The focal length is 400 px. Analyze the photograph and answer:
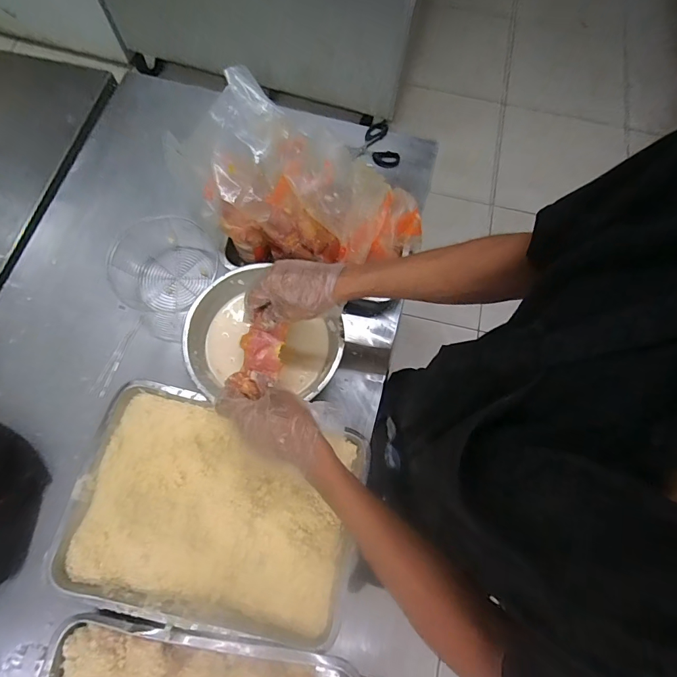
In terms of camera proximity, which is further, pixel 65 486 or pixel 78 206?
pixel 78 206

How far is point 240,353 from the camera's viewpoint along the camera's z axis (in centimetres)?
62.3

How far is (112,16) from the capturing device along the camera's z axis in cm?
171.4

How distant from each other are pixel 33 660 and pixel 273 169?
0.74 metres

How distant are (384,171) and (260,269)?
0.34m

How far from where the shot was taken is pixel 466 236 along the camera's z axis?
6.863ft

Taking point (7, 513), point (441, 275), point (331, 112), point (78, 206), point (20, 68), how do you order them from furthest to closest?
point (331, 112), point (20, 68), point (78, 206), point (7, 513), point (441, 275)

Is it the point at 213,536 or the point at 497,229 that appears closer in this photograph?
the point at 213,536

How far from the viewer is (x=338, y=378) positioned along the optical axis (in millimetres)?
644

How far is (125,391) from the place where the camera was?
0.58 meters

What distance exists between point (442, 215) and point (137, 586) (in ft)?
6.11

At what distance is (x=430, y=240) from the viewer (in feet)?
6.89

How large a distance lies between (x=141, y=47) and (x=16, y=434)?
1967 mm

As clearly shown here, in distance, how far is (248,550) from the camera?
0.55m

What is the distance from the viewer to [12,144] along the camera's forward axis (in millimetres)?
781

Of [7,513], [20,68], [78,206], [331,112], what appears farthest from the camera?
[331,112]

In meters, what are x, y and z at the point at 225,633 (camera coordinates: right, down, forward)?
(-0.140, 0.367, 0.496)

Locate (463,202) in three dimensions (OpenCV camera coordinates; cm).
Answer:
(58.0, -63.2, 186.1)

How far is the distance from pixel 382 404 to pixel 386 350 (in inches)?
4.56

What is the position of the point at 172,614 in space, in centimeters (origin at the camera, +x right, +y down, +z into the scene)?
(-20.9, 34.6, 50.2)

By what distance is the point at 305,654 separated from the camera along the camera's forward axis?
19.52 inches

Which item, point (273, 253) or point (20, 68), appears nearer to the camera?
point (273, 253)

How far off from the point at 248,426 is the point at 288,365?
177 millimetres
